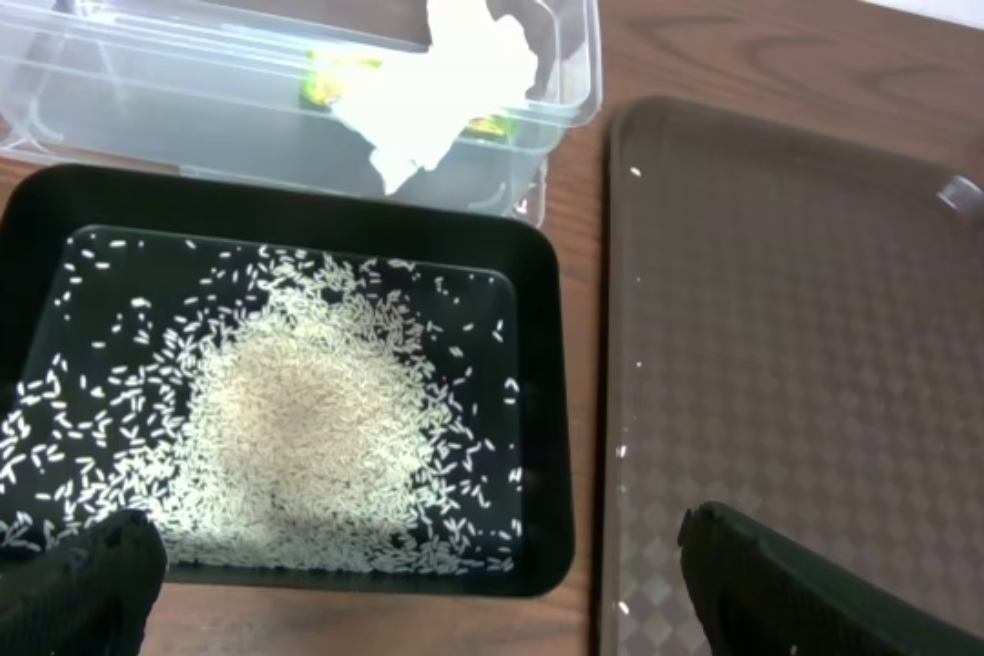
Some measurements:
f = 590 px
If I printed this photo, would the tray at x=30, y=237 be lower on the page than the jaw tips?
No.
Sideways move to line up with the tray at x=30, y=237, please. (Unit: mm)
Approximately 188mm left.
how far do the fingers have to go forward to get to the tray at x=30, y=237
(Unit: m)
0.206m from the fingertips.
